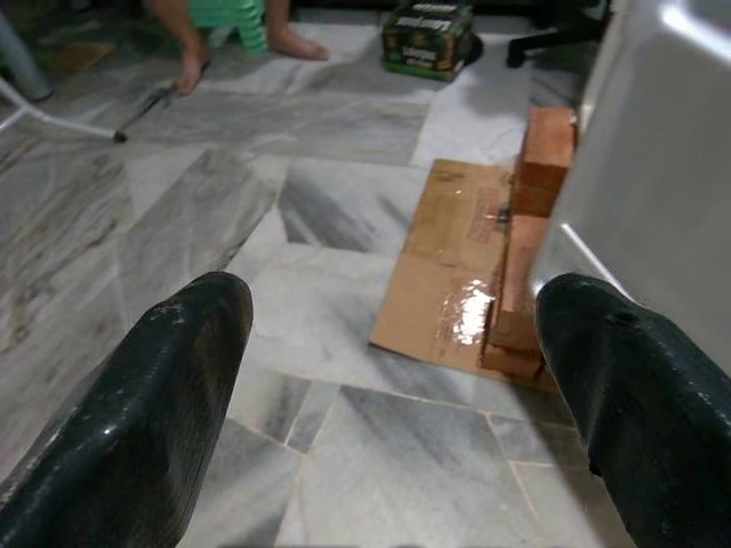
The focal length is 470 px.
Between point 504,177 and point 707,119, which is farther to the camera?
point 504,177

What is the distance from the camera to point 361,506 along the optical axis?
726mm

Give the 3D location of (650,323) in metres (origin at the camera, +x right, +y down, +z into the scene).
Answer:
(0.043, 0.008, 0.071)

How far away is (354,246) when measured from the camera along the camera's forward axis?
106.2 centimetres

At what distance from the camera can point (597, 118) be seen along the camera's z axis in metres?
0.422

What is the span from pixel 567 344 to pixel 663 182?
1.259 feet

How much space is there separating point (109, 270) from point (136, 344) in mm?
1165

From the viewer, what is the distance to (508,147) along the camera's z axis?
49.33 inches

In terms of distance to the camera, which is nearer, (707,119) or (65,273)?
(707,119)

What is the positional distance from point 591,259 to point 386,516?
19.49 inches

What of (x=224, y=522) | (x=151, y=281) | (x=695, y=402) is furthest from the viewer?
(x=151, y=281)

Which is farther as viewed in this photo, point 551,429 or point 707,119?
point 551,429

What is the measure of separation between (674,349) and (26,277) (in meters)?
1.327

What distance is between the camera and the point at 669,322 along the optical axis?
0.235 ft

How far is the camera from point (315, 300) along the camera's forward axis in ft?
3.200

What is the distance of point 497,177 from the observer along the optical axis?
1169 millimetres

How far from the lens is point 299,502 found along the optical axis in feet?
2.414

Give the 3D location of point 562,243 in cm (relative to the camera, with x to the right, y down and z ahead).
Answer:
(22.1, -3.4, 53.0)

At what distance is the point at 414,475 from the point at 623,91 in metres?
0.616

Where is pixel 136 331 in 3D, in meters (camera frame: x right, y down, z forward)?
(-0.035, 0.009, 0.070)

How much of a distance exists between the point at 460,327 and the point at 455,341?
3.5 cm

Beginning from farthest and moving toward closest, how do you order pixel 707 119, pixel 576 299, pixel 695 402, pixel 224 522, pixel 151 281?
pixel 151 281
pixel 224 522
pixel 707 119
pixel 576 299
pixel 695 402

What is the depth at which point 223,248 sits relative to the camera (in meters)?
1.093
